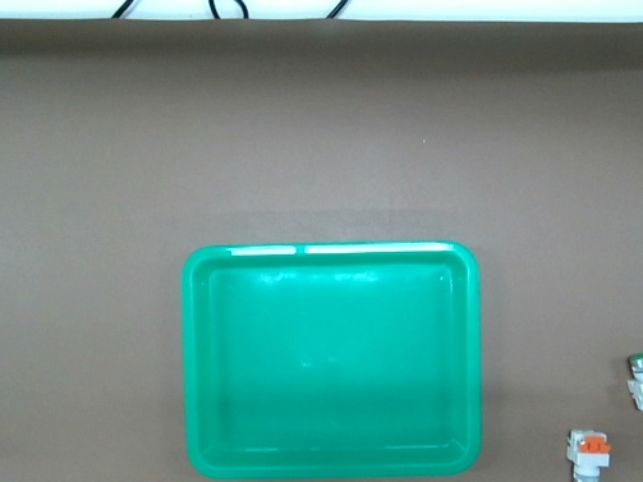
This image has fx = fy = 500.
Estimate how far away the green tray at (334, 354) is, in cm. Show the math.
True size ≈ 32.9 cm
Edge pixels: (185, 363), (479, 357)
Size in pixels = √((479 − 185)² + (363 − 357)²) = 294 px
Depth = focal length × true size / size in pixels = 500 × 32.9 / 294 = 56.0 cm
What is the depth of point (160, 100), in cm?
57.4
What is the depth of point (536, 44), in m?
0.570
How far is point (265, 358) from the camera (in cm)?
58.2
